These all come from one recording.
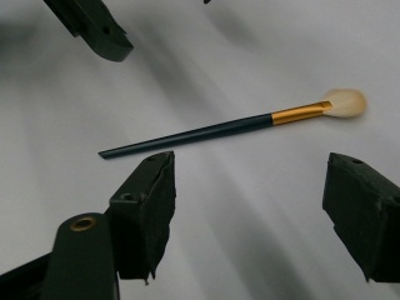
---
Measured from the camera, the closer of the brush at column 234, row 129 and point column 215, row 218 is point column 215, row 218.
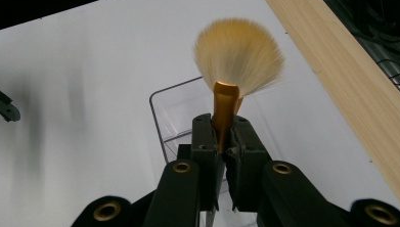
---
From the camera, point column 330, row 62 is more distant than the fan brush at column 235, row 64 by 0.25 metres.
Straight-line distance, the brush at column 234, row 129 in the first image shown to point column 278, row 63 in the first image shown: 0.06 metres.
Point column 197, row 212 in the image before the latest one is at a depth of 0.14 metres.
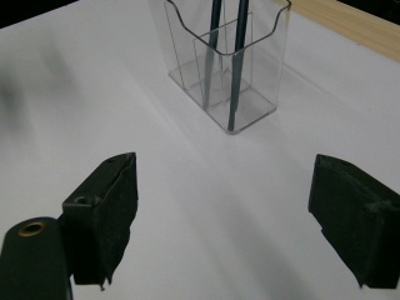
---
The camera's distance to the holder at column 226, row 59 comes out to 0.19 metres.
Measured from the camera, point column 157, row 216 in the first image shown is 0.08 metres away.
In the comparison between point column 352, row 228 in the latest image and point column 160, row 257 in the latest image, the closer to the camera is point column 352, row 228 in the latest image.
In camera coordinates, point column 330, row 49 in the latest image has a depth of 0.32 metres.
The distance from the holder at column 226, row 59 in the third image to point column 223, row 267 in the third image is 0.14 metres.
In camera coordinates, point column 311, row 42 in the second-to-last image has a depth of 0.35 metres.
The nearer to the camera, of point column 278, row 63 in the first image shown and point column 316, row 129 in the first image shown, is point column 316, row 129 in the first image shown.
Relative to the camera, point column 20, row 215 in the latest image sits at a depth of 0.23 metres.
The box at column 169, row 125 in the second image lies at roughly 0.29 metres from the camera.
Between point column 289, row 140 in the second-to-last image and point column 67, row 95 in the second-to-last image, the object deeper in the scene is point column 67, row 95 in the second-to-last image.
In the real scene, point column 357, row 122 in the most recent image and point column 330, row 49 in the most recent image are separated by 0.12 metres, point to point.
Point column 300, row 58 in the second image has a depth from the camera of 0.31 metres.
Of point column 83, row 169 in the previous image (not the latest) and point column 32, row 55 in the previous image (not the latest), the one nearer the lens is point column 83, row 169 in the previous image (not the latest).
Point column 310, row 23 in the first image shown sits 0.20 metres from the camera.
